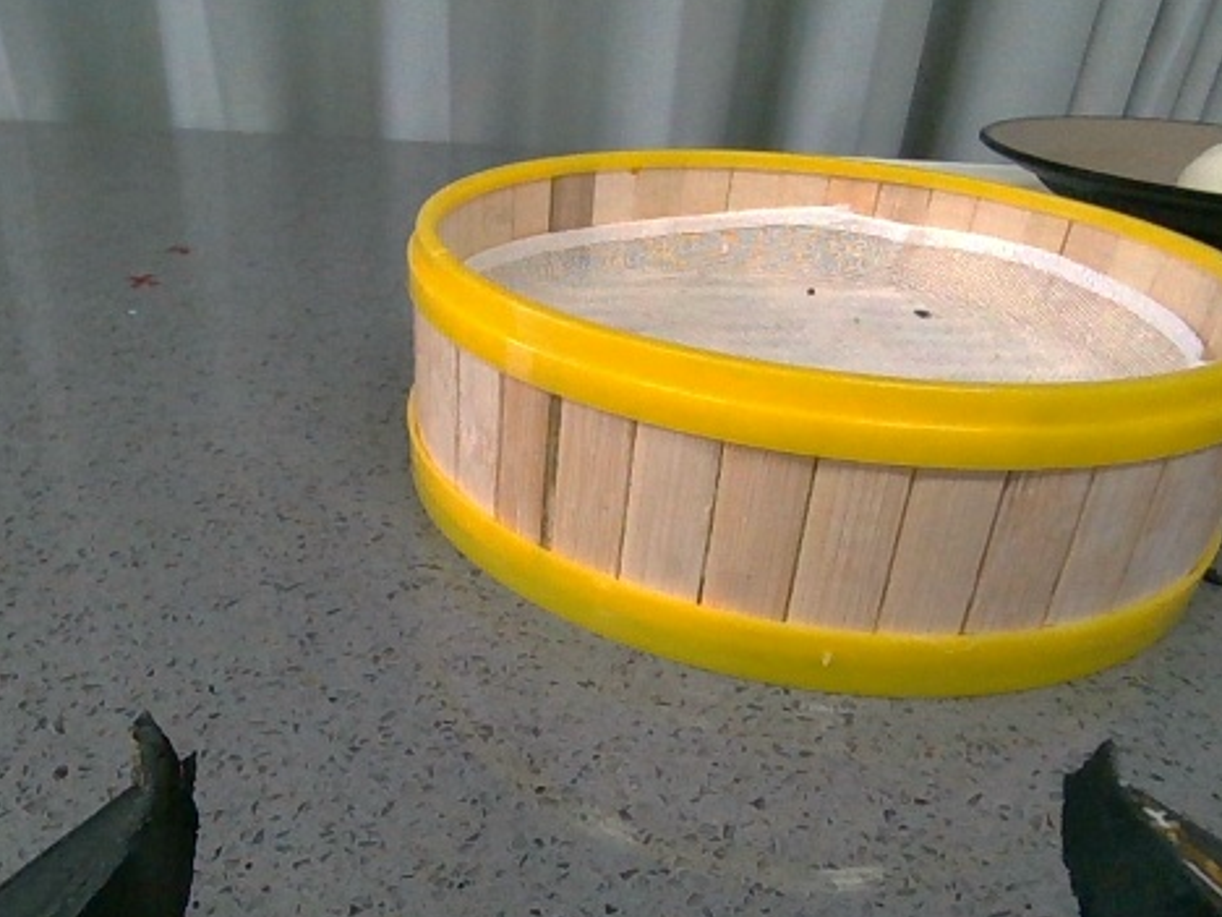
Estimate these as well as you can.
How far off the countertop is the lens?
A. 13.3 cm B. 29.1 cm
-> A.
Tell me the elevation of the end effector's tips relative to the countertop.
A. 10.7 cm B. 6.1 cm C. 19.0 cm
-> B.
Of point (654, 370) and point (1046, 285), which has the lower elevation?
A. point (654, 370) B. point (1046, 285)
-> B.
